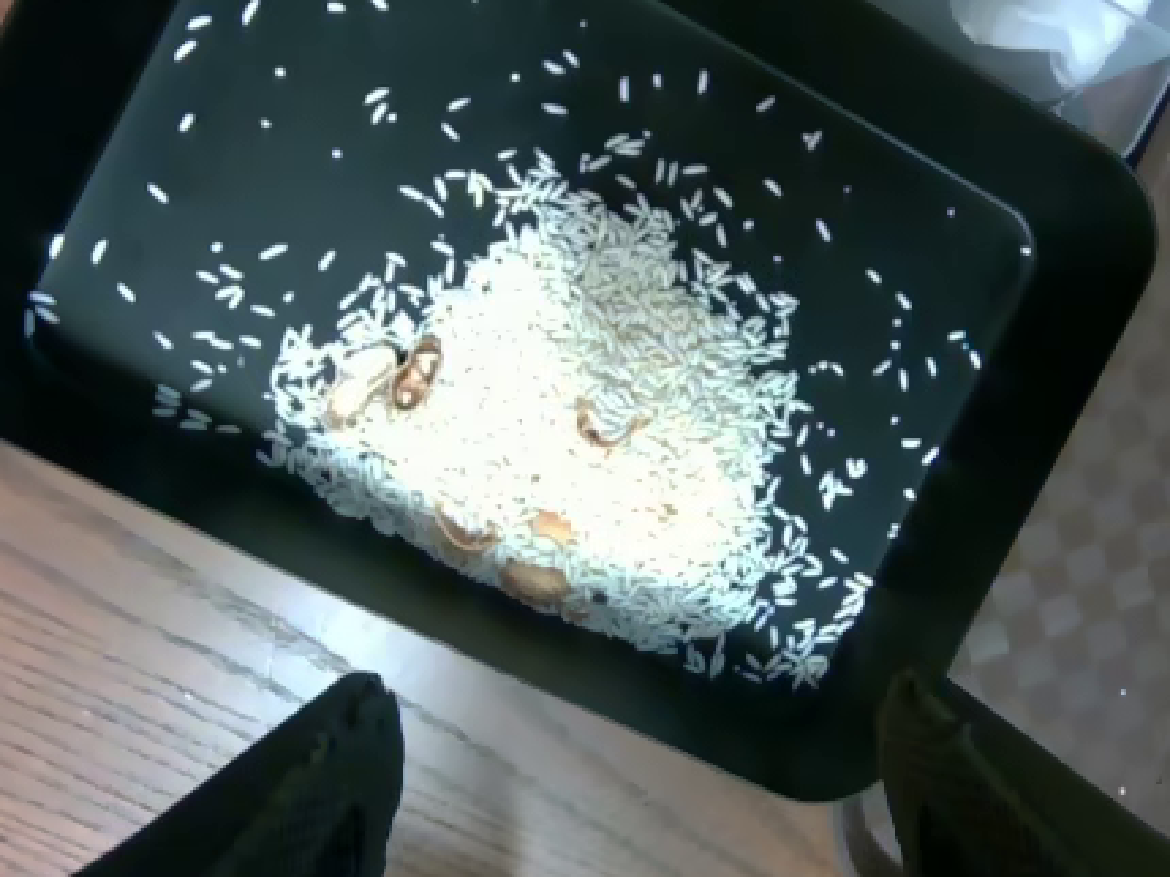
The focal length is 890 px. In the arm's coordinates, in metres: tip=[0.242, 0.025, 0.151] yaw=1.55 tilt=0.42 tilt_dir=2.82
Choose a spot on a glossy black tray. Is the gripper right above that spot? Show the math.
Glossy black tray: pixel (80, 159)
Spot straight below the gripper: (556, 495)
Error right in the image ≈ -0.126 m
Error up in the image ≈ 0.089 m
Image right, in the arm's axes = (cos(yaw), sin(yaw)) = (cos(1.55), sin(1.55)) = (0.021, 1.000)
Image up, in the arm's axes = (-sin(yaw), cos(yaw)) = (-1.000, 0.021)
Move = error right × image right + error up × image up = -0.126 × (0.021, 1.000) + 0.089 × (-1.000, 0.021) = (-0.092, -0.124) m
New position = tip + move = (0.242, 0.025) + (-0.092, -0.124) = (0.150, -0.099) m
Distance to move = √((-0.092)² + (-0.124)²) = 0.154 m
Lined up (within 0.02 m)? 0.154 ≥ 0.02, so no
